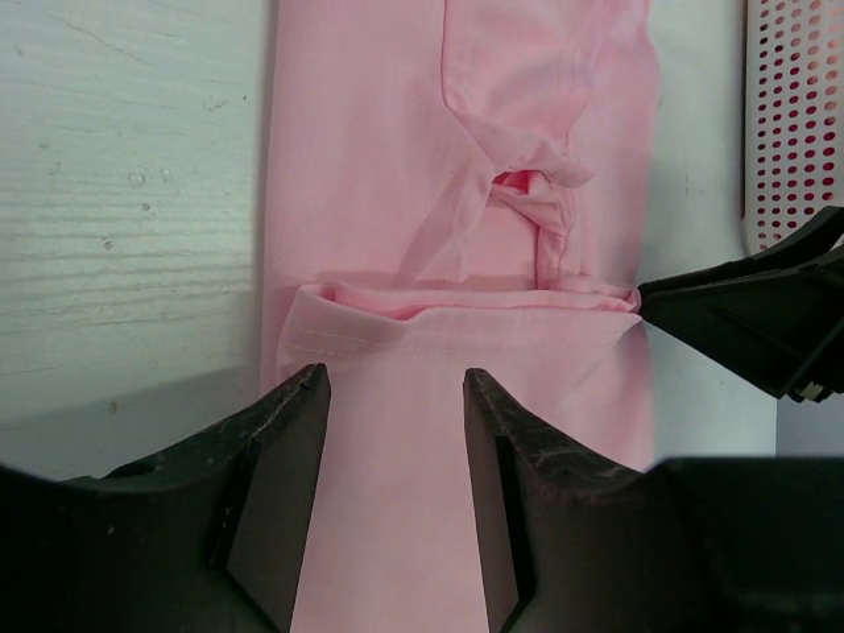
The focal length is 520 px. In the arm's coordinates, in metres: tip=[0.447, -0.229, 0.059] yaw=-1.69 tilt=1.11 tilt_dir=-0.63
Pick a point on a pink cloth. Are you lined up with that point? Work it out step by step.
Pink cloth: pixel (462, 141)
Where the gripper would land if lowered straight down: (333, 373)
Gap right in the picture ≈ 0.059 m
Gap up in the picture ≈ 0.090 m
Picture right, in the arm's axes = (cos(yaw), sin(yaw)) = (cos(-1.69), sin(-1.69)) = (-0.119, -0.993)
Picture up, in the arm's axes = (-sin(yaw), cos(yaw)) = (0.993, -0.119)
Move = gap right * picture right + gap up * picture up = 0.059 * (-0.119, -0.993) + 0.090 * (0.993, -0.119) = (0.082, -0.069) m
Target = tip + move = (0.447, -0.229) + (0.082, -0.069) = (0.529, -0.298) m
Length of the move = sqrt(0.082^2 + (-0.069)^2) = 0.107 m
Lined up (within 0.02 m)? 0.107 >= 0.02, so no
